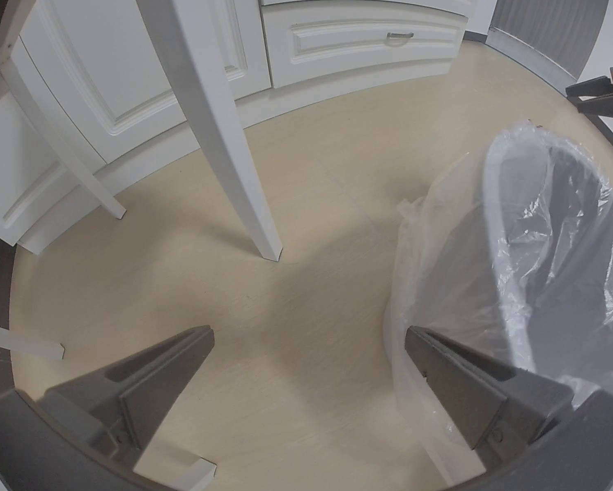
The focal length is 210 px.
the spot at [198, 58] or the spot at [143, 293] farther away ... the spot at [143, 293]
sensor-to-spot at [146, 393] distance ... 2 inches
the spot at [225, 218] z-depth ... 14 inches
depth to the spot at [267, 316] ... 11 inches
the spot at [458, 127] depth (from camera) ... 18 inches
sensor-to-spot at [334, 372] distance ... 10 inches
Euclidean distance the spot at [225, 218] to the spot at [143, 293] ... 8 inches
